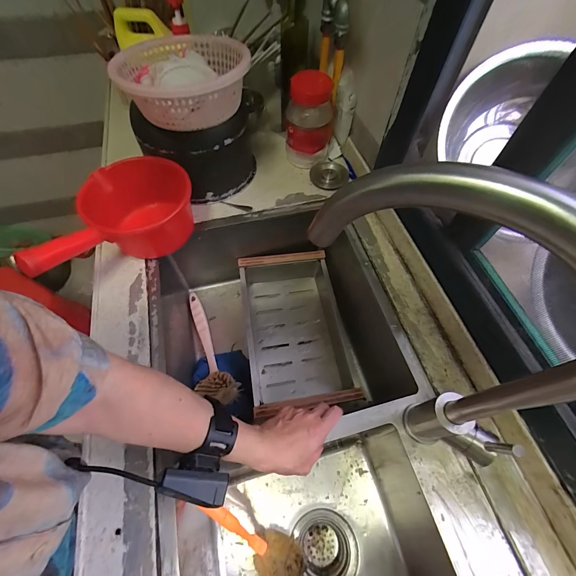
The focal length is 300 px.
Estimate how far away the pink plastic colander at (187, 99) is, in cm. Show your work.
Edge pixels: (107, 68), (250, 68)
True size ≈ 22.5 cm
Apparent size = 250 − 107 = 143 px
Depth = focal length × true size / apparent size = 300 × 22.5 / 143 = 47.2 cm
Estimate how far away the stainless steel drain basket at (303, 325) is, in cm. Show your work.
Edge pixels: (292, 252), (308, 406)
True size ≈ 33.7 cm
Apparent size = √((308 − 292)² + (406 − 252)²) = 155 px
Depth = focal length × true size / apparent size = 300 × 33.7 / 155 = 65.2 cm
